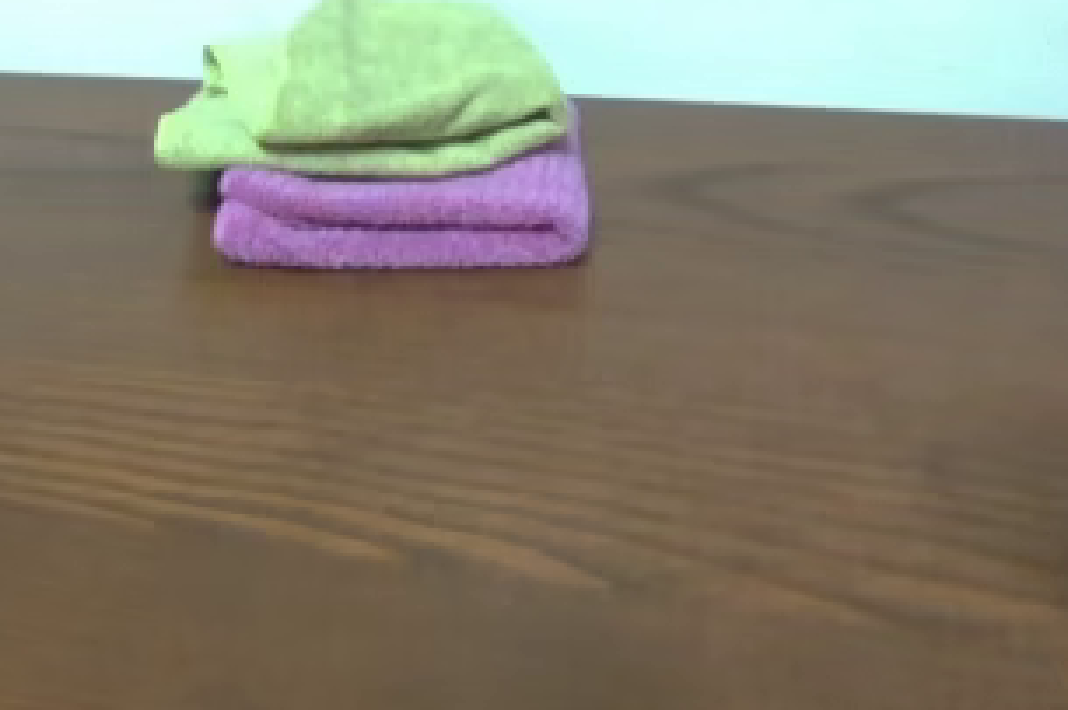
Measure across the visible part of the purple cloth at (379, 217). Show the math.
True size ≈ 14.8 cm
Endpoints: (214, 238), (586, 193)
Apparent size = √((586 − 214)² + (238 − 193)²) = 375 px
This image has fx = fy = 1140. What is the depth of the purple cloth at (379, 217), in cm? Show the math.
Distance = focal length × true size ÷ apparent size = 1140 × 14.8 ÷ 375 = 45.0 cm
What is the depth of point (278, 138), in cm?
44.9
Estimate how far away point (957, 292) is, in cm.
42.5
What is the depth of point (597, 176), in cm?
51.5
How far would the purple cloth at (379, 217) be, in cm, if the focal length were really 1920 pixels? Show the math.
Distance = focal length × true size ÷ apparent size = 1920 × 14.8 ÷ 375 = 75.8 cm
